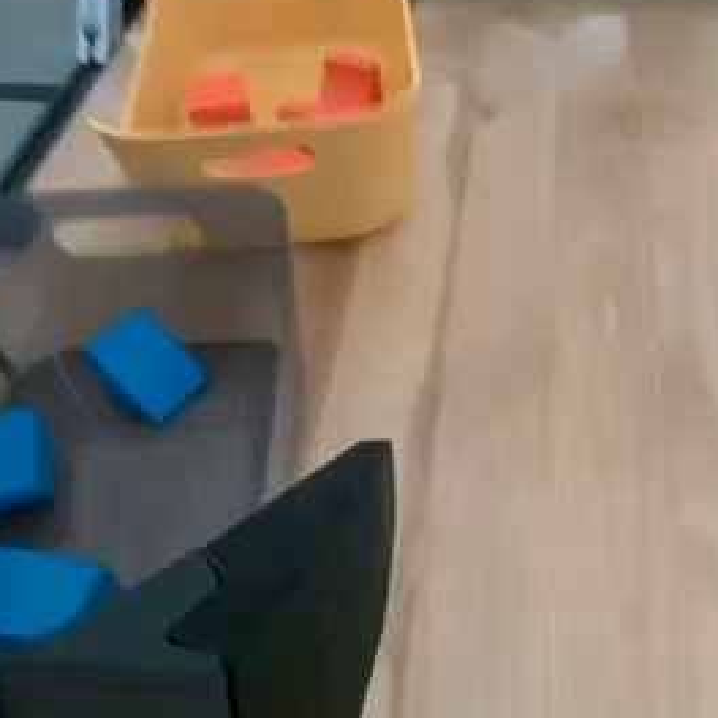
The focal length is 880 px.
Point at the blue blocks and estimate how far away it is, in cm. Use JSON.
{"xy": [28, 477], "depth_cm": 31.0}
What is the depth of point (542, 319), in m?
0.388
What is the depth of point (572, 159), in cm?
46.1
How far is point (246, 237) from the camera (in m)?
0.343
